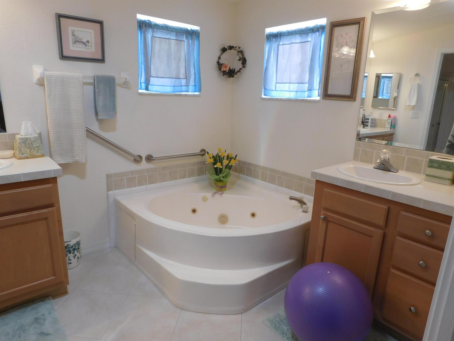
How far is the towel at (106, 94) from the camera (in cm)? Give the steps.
Endpoints: (104, 74), (105, 119)
Real size ≈ 35.1 cm
Size in pixels = √((105 - 104)² + (119 - 74)²) = 45 px
Focal length ≈ 300 px
Depth = focal length · real size / size in pixels = 300 · 35.1 / 45 = 234.0 cm
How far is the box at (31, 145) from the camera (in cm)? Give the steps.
Endpoints: (13, 148), (43, 148)
Real size ≈ 20.6 cm
Size in pixels = 43 - 13 = 30 px
Depth = focal length · real size / size in pixels = 300 · 20.6 / 30 = 206.0 cm
